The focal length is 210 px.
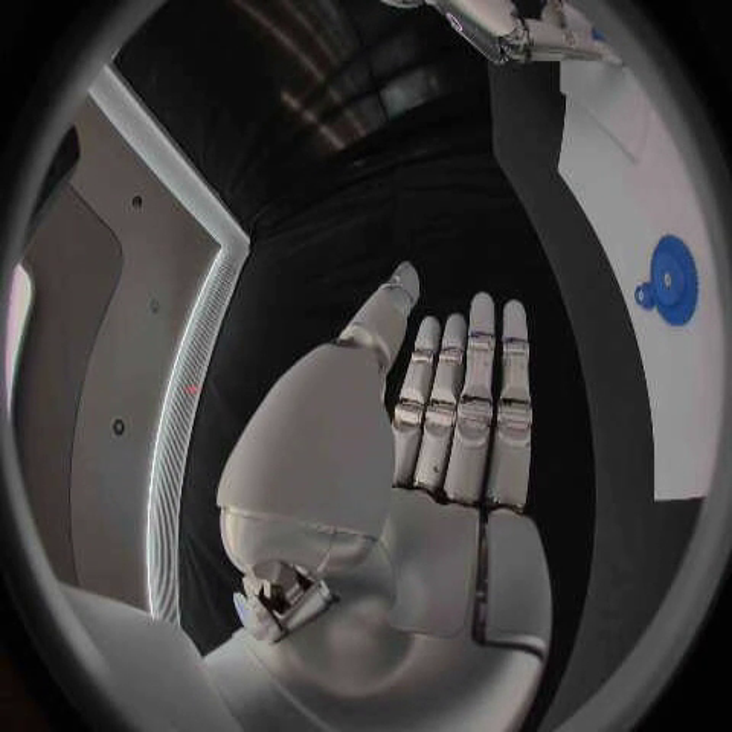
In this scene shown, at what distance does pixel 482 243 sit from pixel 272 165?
4.766 ft

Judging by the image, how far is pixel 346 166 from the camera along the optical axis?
115.3 centimetres

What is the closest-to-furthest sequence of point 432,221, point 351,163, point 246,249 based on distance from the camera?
point 432,221 → point 351,163 → point 246,249

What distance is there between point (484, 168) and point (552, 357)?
838 mm

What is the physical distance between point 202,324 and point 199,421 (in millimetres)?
582

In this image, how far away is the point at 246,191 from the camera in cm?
128.3

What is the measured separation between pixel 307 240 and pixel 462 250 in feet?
2.952

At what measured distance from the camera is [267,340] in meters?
1.023

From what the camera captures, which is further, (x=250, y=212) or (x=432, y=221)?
(x=250, y=212)

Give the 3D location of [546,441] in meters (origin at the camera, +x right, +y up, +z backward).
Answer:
(0.449, -0.149, -0.397)

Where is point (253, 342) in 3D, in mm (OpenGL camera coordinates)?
(-657, 116, -1081)

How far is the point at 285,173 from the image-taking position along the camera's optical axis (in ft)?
3.870

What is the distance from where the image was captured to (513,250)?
23.78 inches

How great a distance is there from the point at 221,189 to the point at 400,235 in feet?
5.384

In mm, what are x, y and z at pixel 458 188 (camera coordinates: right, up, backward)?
(422, 676, -786)

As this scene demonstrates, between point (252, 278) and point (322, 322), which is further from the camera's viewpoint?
point (252, 278)

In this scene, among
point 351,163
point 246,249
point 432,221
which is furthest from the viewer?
point 246,249

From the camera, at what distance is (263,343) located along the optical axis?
1036 mm

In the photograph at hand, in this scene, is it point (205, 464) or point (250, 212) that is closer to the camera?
point (205, 464)

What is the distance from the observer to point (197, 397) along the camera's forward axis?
1203 mm

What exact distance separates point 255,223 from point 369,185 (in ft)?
3.719

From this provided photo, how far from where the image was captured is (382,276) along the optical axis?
32.06 inches

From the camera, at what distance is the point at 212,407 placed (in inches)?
43.76
